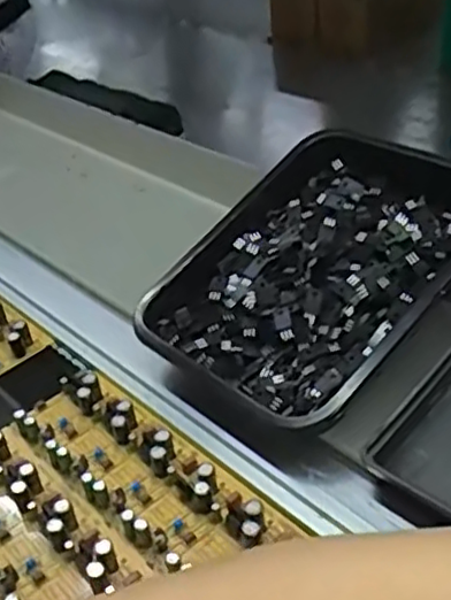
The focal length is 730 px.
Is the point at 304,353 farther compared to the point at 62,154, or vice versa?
the point at 62,154

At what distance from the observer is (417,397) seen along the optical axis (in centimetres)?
39.0

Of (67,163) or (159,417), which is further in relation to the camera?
(67,163)

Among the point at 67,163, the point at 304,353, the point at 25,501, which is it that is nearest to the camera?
the point at 25,501

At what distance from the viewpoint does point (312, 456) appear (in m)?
0.405

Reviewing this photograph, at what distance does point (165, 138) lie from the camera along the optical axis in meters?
0.689

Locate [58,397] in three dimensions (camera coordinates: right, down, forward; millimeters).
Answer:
(-111, 64, 476)

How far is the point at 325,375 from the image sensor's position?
0.411m

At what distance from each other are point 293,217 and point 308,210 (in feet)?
0.036

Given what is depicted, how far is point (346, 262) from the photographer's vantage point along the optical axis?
0.456 m

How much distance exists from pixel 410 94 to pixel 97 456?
8.444 ft

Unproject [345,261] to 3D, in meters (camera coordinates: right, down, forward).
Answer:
(0.074, -0.023, 0.456)

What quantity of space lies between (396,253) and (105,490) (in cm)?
22.3

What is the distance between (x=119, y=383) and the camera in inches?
19.16

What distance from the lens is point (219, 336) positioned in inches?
17.99

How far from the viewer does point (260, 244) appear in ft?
1.597

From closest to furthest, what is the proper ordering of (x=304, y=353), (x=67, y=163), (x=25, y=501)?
(x=25, y=501) < (x=304, y=353) < (x=67, y=163)

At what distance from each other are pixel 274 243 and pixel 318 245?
0.031 m

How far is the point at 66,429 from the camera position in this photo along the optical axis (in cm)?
45.2

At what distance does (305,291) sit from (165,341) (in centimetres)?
9.3

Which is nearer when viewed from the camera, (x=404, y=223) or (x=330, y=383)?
(x=330, y=383)

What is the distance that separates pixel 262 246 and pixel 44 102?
0.399 meters

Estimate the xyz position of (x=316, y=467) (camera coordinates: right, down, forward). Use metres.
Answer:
(0.051, 0.094, 0.403)
